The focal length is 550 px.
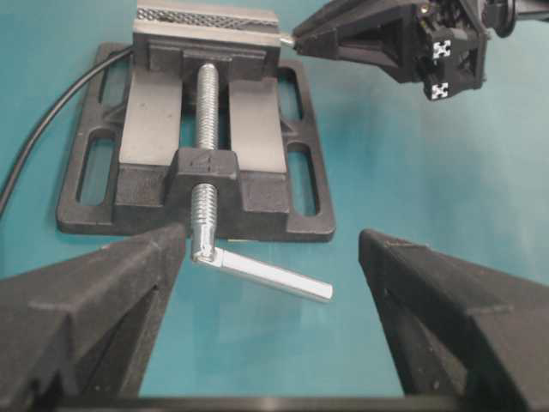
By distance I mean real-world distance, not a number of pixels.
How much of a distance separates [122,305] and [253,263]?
0.17 metres

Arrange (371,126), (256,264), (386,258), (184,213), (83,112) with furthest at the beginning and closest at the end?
(371,126) → (83,112) → (184,213) → (256,264) → (386,258)

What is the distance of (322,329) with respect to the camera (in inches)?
12.16

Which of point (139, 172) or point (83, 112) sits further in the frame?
point (83, 112)

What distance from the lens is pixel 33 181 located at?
0.35 metres

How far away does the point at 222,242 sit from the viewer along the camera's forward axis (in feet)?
1.11

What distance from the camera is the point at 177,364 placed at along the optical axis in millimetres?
283

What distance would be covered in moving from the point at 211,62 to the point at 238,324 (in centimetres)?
18.5

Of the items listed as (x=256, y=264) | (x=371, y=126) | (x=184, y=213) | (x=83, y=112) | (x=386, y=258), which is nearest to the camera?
(x=386, y=258)

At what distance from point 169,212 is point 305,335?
0.340 feet

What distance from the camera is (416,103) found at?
1.534 ft

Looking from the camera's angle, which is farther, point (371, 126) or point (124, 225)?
point (371, 126)

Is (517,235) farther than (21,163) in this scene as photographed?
Yes

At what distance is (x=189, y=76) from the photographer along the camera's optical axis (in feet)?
1.27

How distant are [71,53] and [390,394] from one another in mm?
352

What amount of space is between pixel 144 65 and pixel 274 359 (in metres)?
0.23

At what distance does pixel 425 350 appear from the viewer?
13.0 cm

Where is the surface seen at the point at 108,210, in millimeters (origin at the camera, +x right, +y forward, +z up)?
(-93, 326, -5)

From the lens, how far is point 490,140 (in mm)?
449

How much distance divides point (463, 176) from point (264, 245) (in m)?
0.17

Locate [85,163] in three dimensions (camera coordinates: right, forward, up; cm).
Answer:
(-11.7, 35.5, 2.6)

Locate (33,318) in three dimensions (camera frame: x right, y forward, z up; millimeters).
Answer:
(-38, 89, -19)

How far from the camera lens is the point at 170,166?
1.014 feet
